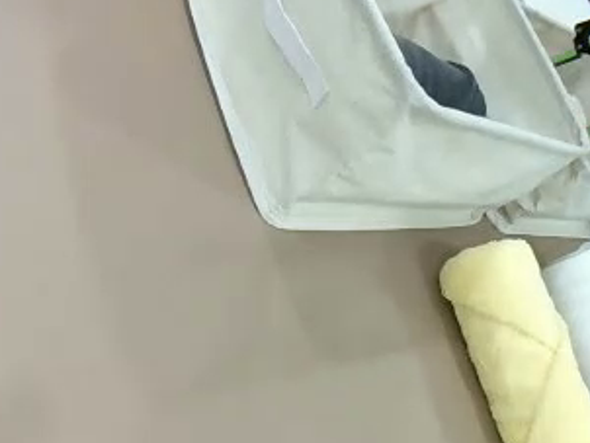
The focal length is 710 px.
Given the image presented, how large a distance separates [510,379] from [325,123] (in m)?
0.235

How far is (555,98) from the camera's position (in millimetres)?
600

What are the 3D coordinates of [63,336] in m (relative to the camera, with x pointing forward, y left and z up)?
(0.328, 0.113, -0.053)

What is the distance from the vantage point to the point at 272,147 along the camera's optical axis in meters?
0.460

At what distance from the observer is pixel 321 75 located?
427mm

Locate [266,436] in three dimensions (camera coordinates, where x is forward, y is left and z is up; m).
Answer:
(0.380, 0.018, -0.118)

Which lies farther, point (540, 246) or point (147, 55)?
point (540, 246)

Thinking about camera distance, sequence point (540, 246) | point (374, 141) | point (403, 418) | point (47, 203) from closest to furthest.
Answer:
point (47, 203)
point (374, 141)
point (403, 418)
point (540, 246)

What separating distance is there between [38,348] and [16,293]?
29 mm

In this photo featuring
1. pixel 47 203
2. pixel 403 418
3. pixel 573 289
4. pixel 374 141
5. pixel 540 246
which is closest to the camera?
pixel 47 203

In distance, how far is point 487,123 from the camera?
1.434ft

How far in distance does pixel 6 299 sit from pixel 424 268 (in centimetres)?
34.3

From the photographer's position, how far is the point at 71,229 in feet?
1.184

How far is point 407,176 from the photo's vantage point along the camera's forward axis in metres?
0.459

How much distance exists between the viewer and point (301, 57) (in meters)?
0.435

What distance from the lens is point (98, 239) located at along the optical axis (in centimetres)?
37.0

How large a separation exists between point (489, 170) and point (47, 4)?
0.331m

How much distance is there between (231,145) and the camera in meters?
0.478

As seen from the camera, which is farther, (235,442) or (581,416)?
(581,416)

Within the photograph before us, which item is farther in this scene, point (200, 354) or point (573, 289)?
point (573, 289)

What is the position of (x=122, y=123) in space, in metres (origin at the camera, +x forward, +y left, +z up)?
(0.420, 0.105, 0.060)

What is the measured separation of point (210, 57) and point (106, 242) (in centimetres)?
18.0

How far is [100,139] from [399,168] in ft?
0.608
